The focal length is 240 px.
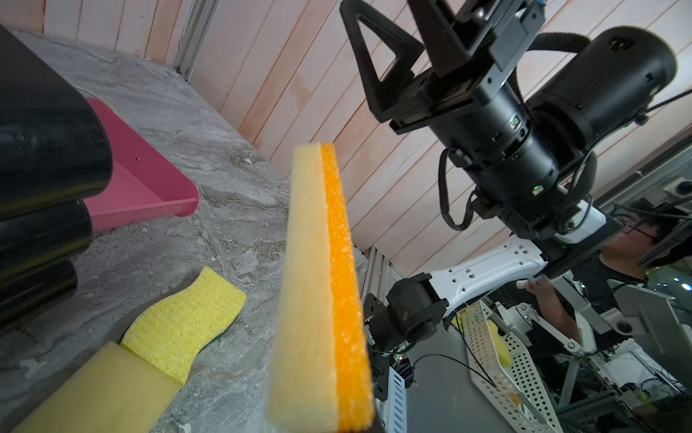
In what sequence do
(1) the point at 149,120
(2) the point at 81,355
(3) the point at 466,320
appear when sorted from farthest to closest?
1. (3) the point at 466,320
2. (1) the point at 149,120
3. (2) the point at 81,355

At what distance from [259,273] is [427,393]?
377 mm

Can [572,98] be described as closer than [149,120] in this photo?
Yes

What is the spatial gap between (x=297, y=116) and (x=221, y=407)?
605 mm

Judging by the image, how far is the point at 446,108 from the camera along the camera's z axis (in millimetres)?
165

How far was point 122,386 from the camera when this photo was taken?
0.620 feet

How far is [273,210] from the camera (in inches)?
19.84

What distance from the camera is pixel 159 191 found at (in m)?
0.305

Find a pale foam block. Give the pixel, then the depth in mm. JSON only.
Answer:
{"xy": [93, 389], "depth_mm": 178}

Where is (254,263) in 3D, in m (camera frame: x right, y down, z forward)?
(-0.134, 0.062, 0.381)

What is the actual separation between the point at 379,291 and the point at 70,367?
500 millimetres

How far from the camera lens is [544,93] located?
7.48 inches

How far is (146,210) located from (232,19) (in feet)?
1.973

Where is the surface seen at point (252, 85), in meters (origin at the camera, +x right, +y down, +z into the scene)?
(-0.237, -0.343, 0.653)

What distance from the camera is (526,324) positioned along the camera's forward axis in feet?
3.350

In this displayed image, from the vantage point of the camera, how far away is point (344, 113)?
630mm

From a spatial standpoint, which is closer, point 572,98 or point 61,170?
point 61,170

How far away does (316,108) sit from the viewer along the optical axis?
0.641 m
